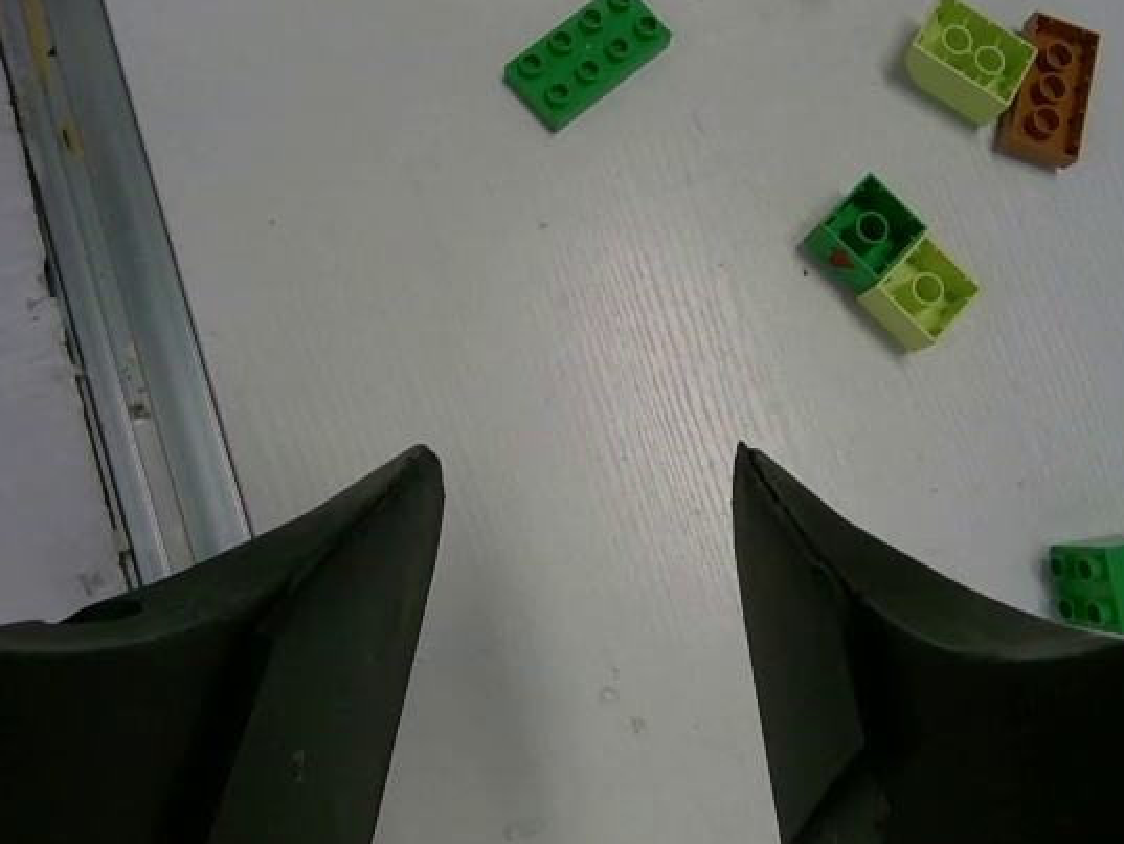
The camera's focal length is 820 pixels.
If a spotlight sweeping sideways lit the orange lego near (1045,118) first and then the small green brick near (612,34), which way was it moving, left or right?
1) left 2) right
1

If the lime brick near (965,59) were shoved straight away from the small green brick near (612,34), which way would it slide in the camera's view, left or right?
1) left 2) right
2

